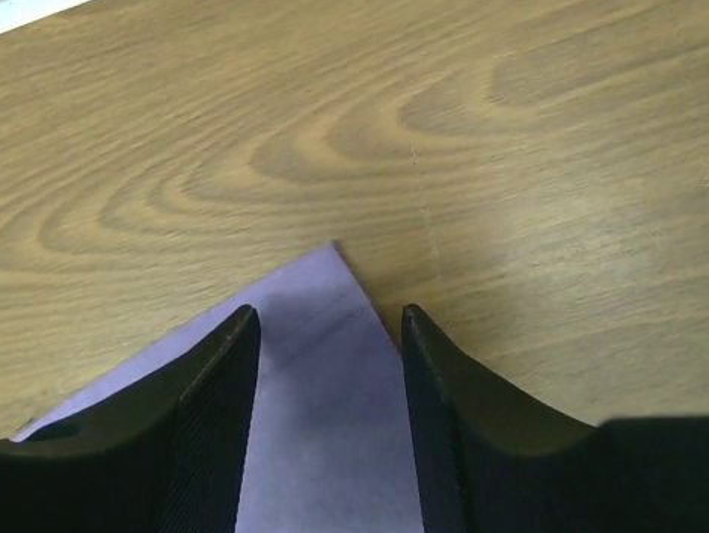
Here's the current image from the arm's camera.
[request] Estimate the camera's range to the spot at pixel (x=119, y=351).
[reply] Approximately 167 mm.
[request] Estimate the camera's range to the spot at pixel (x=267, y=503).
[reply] Approximately 161 mm.
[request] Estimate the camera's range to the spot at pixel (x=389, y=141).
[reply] Approximately 155 mm.
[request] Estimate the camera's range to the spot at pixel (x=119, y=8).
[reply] Approximately 165 mm.
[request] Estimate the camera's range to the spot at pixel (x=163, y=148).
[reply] Approximately 164 mm.
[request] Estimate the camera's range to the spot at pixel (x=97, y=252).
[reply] Approximately 167 mm.
